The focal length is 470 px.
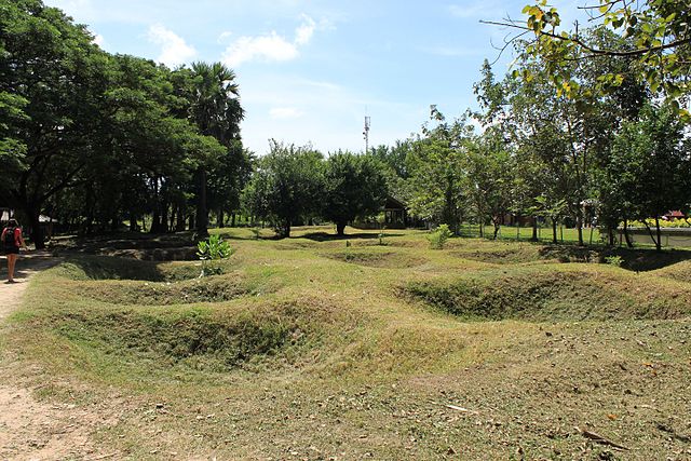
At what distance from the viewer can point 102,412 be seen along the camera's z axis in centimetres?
500

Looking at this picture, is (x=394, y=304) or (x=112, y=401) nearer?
(x=112, y=401)

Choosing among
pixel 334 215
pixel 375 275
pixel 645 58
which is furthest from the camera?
pixel 334 215

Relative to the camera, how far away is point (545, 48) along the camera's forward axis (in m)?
3.65

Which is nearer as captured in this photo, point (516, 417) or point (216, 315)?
point (516, 417)

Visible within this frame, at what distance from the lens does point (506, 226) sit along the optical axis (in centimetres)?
5866

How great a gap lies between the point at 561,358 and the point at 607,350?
0.80 metres

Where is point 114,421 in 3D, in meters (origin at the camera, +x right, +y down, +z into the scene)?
(-2.36, 1.95, 4.77)

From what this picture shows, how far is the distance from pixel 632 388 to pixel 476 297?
6.19 m

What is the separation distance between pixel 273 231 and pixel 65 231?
850 inches

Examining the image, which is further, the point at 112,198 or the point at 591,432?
the point at 112,198

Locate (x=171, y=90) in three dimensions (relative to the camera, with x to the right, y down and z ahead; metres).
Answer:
(-8.71, -7.01, 23.31)

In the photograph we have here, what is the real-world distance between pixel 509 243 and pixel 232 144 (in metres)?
20.7

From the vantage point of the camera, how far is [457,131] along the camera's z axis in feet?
156

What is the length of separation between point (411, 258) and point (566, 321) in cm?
857

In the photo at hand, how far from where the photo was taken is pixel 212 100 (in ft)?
100

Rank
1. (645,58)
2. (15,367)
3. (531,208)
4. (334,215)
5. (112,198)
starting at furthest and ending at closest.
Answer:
1. (334,215)
2. (112,198)
3. (531,208)
4. (15,367)
5. (645,58)

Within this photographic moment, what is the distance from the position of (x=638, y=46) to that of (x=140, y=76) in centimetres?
2114

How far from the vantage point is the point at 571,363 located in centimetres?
600

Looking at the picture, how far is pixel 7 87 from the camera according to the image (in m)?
16.1

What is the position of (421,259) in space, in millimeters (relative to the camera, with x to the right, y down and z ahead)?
(2973, 1138, 18219)

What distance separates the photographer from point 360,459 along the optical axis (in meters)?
3.79

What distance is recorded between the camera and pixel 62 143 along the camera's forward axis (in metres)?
18.1
